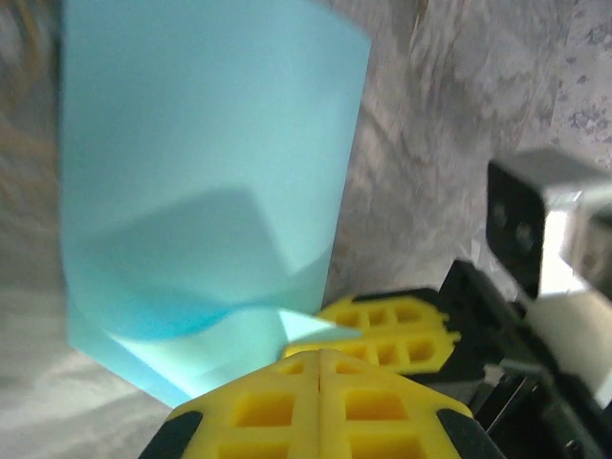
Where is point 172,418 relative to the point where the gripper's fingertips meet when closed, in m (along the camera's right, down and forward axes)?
(-0.024, -0.004, -0.031)

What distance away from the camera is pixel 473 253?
0.33m

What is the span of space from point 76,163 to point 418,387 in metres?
0.09

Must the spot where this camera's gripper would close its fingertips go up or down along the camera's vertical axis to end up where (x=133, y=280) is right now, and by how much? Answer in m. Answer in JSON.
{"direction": "up", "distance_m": 0.021}

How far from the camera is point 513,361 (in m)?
0.13

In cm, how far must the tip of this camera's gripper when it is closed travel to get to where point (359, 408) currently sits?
2.3

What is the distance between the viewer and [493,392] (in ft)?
0.44

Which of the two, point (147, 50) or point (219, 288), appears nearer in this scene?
point (147, 50)

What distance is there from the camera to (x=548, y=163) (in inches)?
4.88

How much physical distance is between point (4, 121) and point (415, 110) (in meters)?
0.18

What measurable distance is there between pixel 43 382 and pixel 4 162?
5.2 cm

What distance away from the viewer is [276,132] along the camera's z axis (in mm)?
130

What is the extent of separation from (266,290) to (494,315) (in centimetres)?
9.0

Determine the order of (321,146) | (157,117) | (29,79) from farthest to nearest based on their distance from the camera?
(321,146) > (157,117) > (29,79)

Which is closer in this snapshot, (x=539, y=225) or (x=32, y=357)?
(x=32, y=357)

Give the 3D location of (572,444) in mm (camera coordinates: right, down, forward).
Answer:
(81, 67, 116)

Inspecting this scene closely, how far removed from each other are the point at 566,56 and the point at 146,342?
2.223ft

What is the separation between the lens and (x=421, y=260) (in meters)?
0.24

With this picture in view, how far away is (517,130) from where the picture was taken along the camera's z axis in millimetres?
367

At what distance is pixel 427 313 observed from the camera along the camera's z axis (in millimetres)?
150

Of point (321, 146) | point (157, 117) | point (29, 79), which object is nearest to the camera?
point (29, 79)

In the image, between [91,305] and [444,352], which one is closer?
[91,305]

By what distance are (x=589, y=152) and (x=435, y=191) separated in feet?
1.48

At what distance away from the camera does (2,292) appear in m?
0.08

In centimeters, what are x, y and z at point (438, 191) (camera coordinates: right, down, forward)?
(8.4, -2.5, 24.6)

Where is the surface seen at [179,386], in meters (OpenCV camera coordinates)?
(-0.041, 0.049, 0.117)

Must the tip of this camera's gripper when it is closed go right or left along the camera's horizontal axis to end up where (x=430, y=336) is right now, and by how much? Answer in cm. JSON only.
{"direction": "right", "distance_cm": 4.3}
